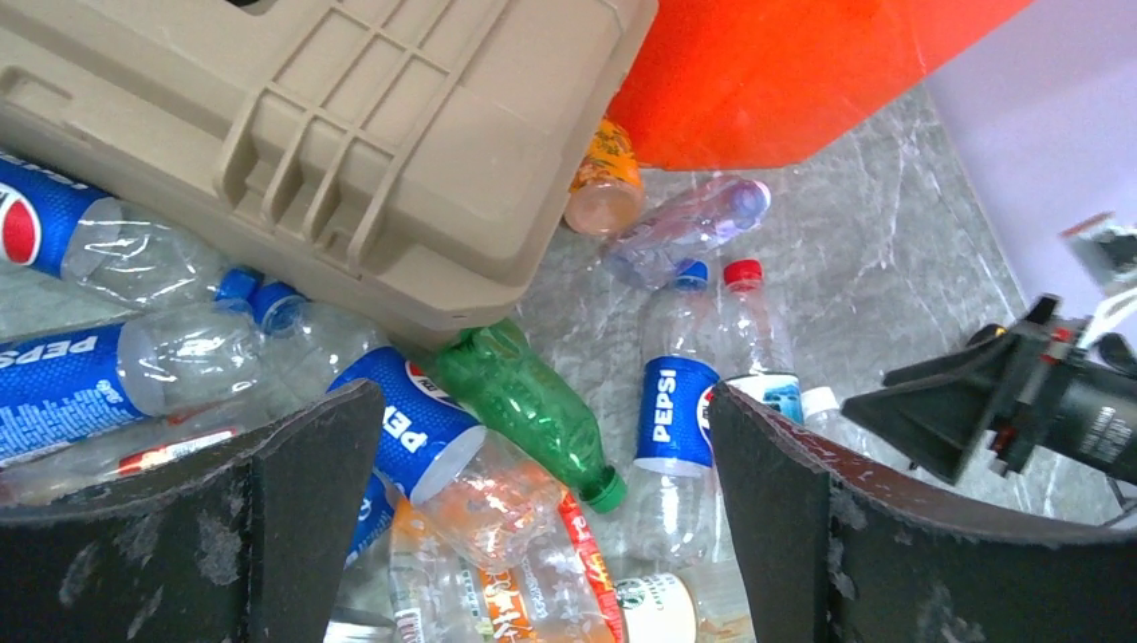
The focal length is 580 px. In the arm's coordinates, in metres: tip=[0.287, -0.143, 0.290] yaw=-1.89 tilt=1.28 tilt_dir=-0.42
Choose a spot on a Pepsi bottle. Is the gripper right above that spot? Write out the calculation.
Pepsi bottle: at (81, 235)
Going straight down, the gripper lands at: (437, 475)
Error right in the image ≈ -0.207 m
Error up in the image ≈ 0.121 m
Image right, in the arm's axes = (cos(yaw), sin(yaw)) = (cos(-1.89), sin(-1.89)) = (-0.314, -0.949)
Image up, in the arm's axes = (-sin(yaw), cos(yaw)) = (0.949, -0.314)
Move = error right × image right + error up × image up = -0.207 × (-0.314, -0.949) + 0.121 × (0.949, -0.314) = (0.180, 0.158) m
Goal = tip + move = (0.287, -0.143) + (0.180, 0.158) = (0.467, 0.015) m
Length of the move = √(0.180² + 0.158²) = 0.240 m
Lined up (within 0.02 m)? 0.240 ≥ 0.02, so no
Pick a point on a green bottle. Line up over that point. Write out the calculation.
Green bottle: at (491, 371)
Going straight down, the gripper lands at: (437, 475)
Error right in the image ≈ 0.030 m
Error up in the image ≈ 0.068 m
Image right, in the arm's axes = (cos(yaw), sin(yaw)) = (cos(-1.89), sin(-1.89)) = (-0.314, -0.949)
Image up, in the arm's axes = (-sin(yaw), cos(yaw)) = (0.949, -0.314)
Move = error right × image right + error up × image up = 0.030 × (-0.314, -0.949) + 0.068 × (0.949, -0.314) = (0.055, -0.050) m
Goal = tip + move = (0.287, -0.143) + (0.055, -0.050) = (0.342, -0.193) m
Length of the move = √(0.055² + (-0.050)²) = 0.074 m
Lined up before moving (within 0.02 m)? 0.074 ≥ 0.02, so no
